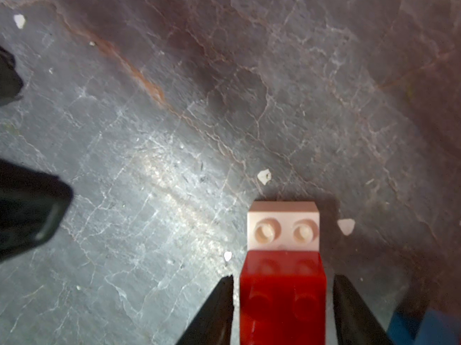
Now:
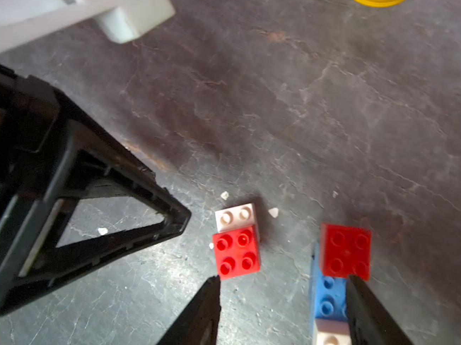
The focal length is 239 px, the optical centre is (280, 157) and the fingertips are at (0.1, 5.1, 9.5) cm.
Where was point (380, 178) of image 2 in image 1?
out of view
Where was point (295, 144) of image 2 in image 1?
[414, 111]
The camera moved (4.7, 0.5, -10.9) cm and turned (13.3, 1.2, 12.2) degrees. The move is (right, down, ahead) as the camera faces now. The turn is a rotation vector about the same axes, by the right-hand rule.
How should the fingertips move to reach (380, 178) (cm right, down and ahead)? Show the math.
Match in image 1: out of view, so can't triangulate
Depth by eye ≈ 22.7 cm
Right of the camera ≈ 9.6 cm
Down from the camera ≈ 1.8 cm
From the fingertips = (right, down, depth) - fingertips = (9.6, 1.8, 22.7) - (0.1, 5.1, 9.5) = (9.5, -3.3, 13.2) cm
Would closing now pinch that exact spot? no
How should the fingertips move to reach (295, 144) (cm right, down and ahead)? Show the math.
Match in image 1: (414, 111)
Lens distortion: small
Without the rotation = (414, 111) rotated by (-13.3, -1.2, -12.2) degrees = (397, 141)
Parallax in x = 397 - 295 = 102 px
Pixels from centre = 397 - 280 = 117 px
Depth = (focal length * move right - pixels from centre * move ahead) / parallax = (239 * 4.7 - 117 * (-10.9)) / 102 = (1123.3 - (-1275.3)) / 102 = 2398.6 / 102 = 23.5 cm
Right of the camera = (x - centre x) * depth / focal length = (295 - 280) * 23.5 / 239 = 1.5 cm
Down from the camera = (y - centre y) * depth / focal length = (144 - 157) * 23.5 / 239 = -1.3 cm
From the fingertips = (right, down, depth) - fingertips = (1.5, -1.3, 23.5) - (0.1, 5.1, 9.5) = (1.4, -6.4, 14.0) cm
Would closing now pinch that exact spot? no
